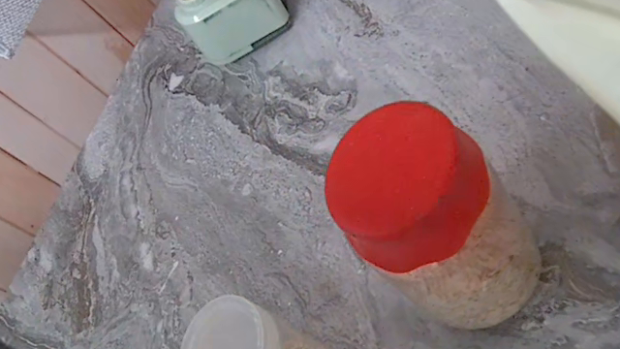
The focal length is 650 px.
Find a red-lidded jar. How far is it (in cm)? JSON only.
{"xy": [422, 209], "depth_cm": 27.2}
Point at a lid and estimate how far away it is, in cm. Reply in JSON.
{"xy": [229, 343], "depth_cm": 32.6}
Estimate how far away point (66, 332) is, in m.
0.609
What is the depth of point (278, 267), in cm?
48.4
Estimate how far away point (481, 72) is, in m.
0.437
